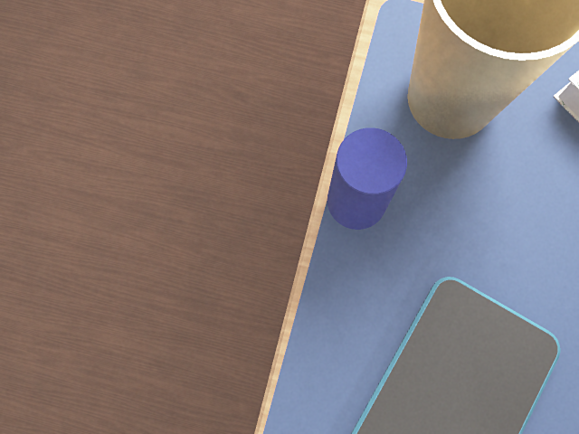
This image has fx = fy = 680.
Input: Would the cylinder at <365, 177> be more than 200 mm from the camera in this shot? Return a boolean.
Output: True
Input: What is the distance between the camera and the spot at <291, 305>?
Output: 371 mm.
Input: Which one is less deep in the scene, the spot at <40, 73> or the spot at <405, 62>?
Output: The spot at <405, 62>.
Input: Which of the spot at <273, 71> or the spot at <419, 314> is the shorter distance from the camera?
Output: The spot at <419, 314>.
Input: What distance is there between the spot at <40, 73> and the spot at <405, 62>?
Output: 941 mm.
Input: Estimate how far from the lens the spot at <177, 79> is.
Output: 1190 mm.
